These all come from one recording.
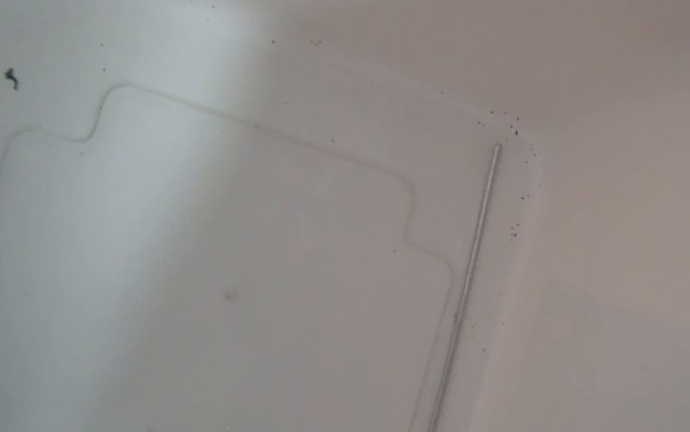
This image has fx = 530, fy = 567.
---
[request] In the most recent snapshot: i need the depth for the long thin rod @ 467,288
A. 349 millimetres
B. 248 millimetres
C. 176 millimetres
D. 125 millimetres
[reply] C
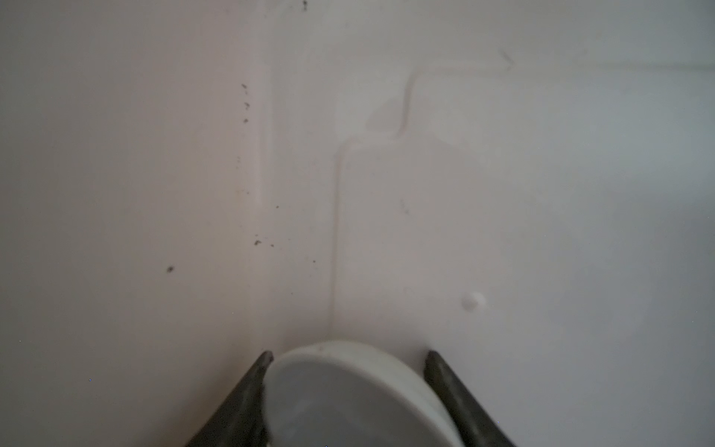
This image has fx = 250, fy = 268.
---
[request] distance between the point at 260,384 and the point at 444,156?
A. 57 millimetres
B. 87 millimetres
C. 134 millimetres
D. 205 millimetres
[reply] B
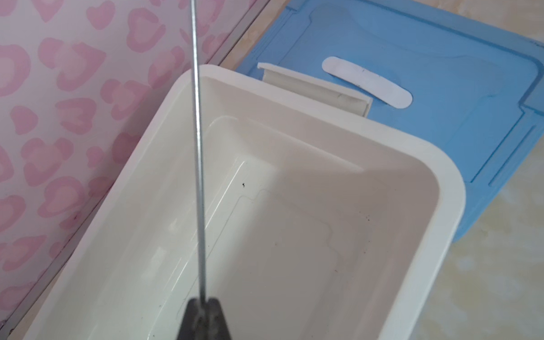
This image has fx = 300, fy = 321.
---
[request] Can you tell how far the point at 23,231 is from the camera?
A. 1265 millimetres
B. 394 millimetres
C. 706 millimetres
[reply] B
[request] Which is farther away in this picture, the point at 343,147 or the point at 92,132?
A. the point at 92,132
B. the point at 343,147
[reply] A
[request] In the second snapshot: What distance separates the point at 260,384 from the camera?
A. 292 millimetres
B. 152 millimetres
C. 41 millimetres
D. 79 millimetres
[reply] D
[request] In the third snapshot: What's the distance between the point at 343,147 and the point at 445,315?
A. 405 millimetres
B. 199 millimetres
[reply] B
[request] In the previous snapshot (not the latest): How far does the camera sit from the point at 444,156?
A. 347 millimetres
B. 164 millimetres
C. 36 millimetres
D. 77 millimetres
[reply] D
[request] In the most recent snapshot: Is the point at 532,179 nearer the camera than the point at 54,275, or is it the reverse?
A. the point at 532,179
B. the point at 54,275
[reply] A
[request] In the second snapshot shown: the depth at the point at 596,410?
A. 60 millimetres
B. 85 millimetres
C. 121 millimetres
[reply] B
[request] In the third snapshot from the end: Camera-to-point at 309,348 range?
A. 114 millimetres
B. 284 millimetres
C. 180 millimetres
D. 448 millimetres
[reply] C
